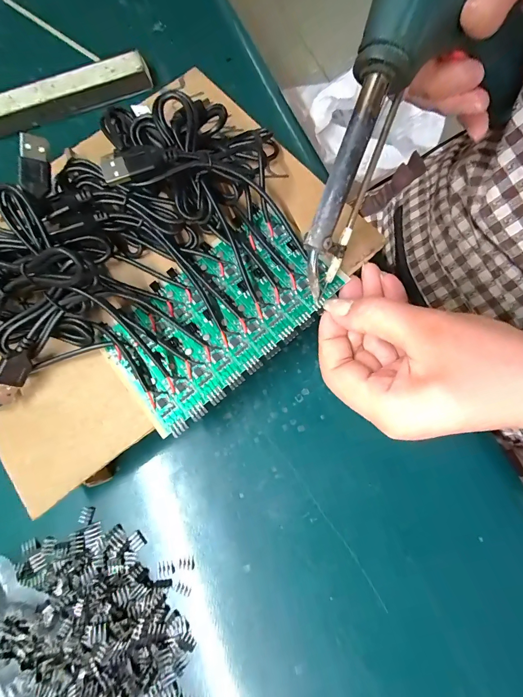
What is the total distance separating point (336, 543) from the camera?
0.196 meters

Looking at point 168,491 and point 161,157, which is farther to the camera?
point 168,491

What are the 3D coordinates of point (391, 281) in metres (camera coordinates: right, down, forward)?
(0.076, -0.039, 0.191)

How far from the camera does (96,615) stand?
18.2cm

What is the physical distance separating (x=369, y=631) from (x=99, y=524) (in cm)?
17.1

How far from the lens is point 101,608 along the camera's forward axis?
184 millimetres

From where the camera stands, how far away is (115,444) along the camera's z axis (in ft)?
0.606

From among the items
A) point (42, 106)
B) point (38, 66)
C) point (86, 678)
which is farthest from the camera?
point (38, 66)

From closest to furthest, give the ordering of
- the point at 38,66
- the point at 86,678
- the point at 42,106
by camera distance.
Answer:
the point at 86,678 → the point at 42,106 → the point at 38,66

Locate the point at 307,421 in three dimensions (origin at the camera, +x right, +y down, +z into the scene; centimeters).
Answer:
(3.0, 4.7, 21.2)

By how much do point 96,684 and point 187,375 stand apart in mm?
170

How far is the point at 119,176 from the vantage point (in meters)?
0.172

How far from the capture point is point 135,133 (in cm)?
20.2

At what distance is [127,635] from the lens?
0.595 ft

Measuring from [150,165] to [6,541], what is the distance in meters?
0.247

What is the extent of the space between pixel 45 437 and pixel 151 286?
10.8cm

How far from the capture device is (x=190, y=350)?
19.3cm

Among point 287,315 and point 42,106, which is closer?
point 287,315

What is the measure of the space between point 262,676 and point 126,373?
0.602 ft

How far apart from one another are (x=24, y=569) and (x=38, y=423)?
94 millimetres

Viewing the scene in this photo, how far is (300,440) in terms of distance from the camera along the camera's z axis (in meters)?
0.210

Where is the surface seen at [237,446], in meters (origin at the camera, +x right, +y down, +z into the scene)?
(-0.015, 0.063, 0.212)

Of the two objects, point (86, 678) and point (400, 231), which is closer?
point (86, 678)
